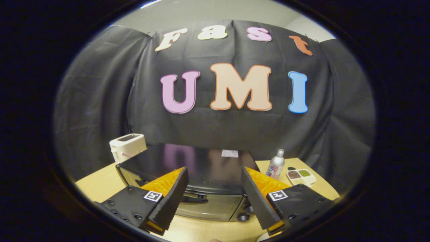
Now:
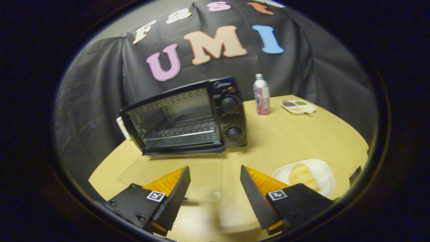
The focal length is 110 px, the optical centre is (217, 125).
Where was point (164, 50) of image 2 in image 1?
[183, 75]
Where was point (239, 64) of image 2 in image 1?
[259, 120]
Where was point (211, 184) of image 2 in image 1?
out of view
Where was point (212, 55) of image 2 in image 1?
[234, 103]
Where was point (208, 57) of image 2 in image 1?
[229, 104]
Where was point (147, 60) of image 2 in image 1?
[161, 79]
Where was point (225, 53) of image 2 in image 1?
[249, 104]
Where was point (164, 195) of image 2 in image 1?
on the gripper
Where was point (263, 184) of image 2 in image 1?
on the gripper
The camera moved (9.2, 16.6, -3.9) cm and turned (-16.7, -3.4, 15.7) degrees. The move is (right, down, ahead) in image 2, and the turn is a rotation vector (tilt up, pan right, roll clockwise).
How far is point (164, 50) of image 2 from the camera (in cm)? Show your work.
In image 1: (183, 75)
Lens distortion: too large to triangulate
Depth ~ 51.9 cm
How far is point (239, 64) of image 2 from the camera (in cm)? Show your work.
In image 1: (259, 120)
Lens distortion: too large to triangulate
Depth ~ 55.4 cm
